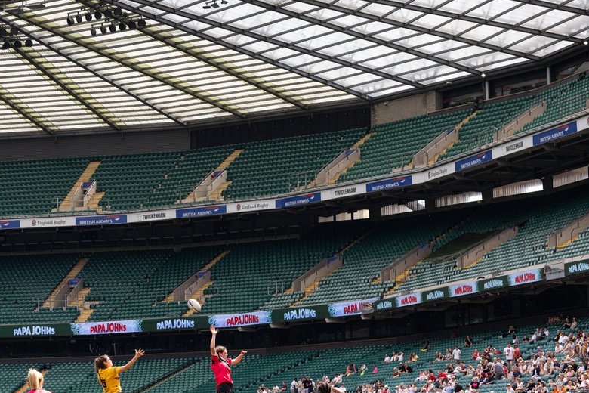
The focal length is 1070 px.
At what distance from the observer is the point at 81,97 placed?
208 ft

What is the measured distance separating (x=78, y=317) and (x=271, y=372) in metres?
13.3

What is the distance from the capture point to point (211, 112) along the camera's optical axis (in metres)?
66.9

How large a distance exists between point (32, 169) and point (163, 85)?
1470 cm

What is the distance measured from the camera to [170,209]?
63899mm

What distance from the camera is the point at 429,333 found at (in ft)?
184

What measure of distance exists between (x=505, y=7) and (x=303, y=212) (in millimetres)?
21482

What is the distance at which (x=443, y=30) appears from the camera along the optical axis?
50814 millimetres

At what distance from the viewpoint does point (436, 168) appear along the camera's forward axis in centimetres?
5468

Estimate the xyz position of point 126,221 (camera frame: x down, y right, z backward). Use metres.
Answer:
(1.49, -10.22, -64.43)

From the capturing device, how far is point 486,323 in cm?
5259

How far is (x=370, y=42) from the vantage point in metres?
53.1

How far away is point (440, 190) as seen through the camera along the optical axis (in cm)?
5885

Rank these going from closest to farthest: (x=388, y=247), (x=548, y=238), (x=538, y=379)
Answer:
(x=538, y=379)
(x=548, y=238)
(x=388, y=247)

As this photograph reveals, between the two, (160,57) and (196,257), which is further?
(196,257)

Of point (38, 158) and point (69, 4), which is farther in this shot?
point (38, 158)

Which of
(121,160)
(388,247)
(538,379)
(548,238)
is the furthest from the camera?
(121,160)

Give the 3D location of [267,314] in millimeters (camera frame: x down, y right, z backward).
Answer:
(6503, -1473, -58491)

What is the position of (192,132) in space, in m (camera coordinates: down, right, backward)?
(-4.23, -6.74, -70.59)

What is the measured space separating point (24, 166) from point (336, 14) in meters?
30.1

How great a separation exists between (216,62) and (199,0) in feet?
25.3

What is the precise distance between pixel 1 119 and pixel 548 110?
114ft

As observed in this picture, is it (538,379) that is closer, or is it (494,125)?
(538,379)
